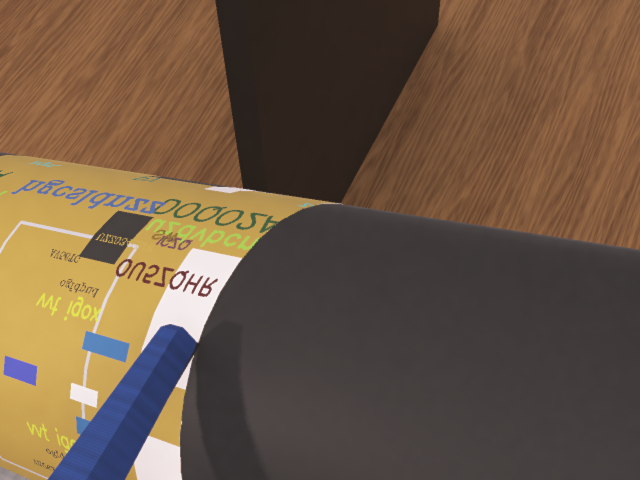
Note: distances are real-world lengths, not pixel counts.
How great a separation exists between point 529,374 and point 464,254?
33 millimetres

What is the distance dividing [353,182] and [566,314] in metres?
1.621

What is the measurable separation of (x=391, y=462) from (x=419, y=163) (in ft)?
5.421

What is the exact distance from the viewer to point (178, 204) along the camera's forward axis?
0.771 ft

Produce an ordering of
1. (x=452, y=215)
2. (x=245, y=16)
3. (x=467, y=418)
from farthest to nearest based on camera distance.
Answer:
(x=452, y=215) > (x=245, y=16) > (x=467, y=418)

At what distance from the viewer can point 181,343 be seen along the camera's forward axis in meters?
0.194

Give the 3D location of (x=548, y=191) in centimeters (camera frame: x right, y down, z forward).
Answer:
(40.0, -8.5, 176.4)

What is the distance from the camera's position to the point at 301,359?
0.616 feet

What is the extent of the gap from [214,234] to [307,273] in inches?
1.16

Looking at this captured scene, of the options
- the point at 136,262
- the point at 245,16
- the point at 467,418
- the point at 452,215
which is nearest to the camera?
the point at 467,418

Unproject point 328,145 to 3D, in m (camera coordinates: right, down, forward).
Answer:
(0.013, -0.147, 1.568)

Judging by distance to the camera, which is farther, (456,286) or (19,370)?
(19,370)

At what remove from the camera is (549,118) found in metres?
1.859

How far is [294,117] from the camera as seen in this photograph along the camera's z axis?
1.371 metres

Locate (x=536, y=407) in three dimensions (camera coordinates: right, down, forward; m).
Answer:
(0.035, 0.027, 0.162)

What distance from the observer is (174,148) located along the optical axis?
72.53 inches

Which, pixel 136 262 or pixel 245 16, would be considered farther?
pixel 245 16

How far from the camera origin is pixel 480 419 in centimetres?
16.6

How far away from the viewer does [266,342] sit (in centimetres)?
19.3

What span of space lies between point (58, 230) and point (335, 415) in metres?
0.095

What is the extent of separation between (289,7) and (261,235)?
1.041 m

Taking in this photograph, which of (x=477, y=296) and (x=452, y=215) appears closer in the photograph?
(x=477, y=296)

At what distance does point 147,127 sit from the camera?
1.873m
